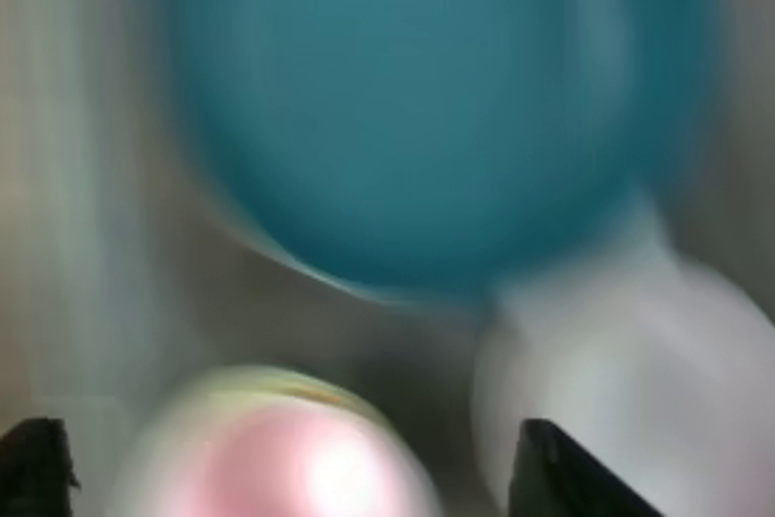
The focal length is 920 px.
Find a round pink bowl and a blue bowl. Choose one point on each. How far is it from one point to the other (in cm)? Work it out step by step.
Round pink bowl: at (279, 507), depth ≈ 25.3 cm
Blue bowl: at (442, 9), depth ≈ 37.0 cm
Offset across the image ≈ 16.7 cm
Depth offset = 37.0 - 25.3 = 11.7 cm
Total distance = √(offset across the image² + depth offset²) = √(16.7² + 11.7²) = 20.4 cm
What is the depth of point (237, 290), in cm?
38.4
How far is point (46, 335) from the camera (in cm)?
38.0
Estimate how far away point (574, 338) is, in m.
0.385
